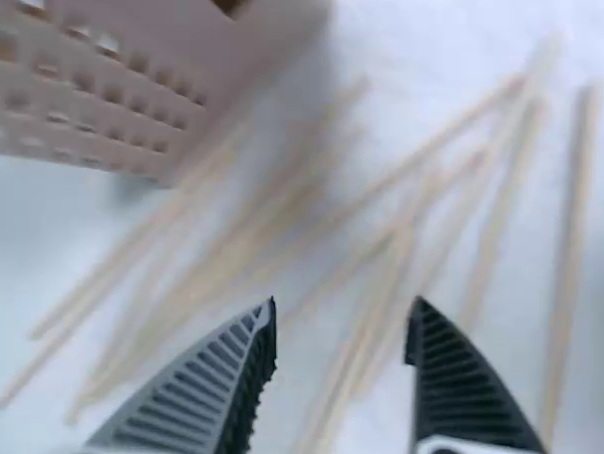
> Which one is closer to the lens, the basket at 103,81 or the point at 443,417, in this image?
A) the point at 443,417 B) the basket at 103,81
A
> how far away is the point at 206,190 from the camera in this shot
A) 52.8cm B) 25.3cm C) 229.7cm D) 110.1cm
B
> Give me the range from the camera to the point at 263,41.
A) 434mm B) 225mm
B
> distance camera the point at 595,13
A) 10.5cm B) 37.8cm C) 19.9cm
C
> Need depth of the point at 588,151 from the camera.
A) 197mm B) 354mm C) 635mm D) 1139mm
A
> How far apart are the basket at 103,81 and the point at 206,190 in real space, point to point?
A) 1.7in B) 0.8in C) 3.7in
C
